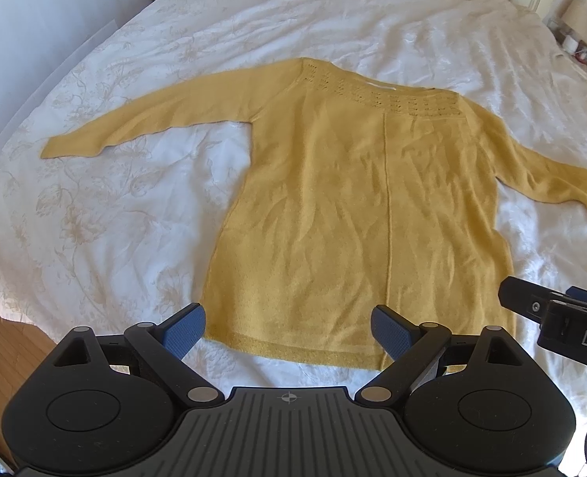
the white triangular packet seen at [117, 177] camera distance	Not in the image
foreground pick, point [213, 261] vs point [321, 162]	Point [213, 261]
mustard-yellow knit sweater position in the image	[351, 214]
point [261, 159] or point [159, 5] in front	Point [261, 159]
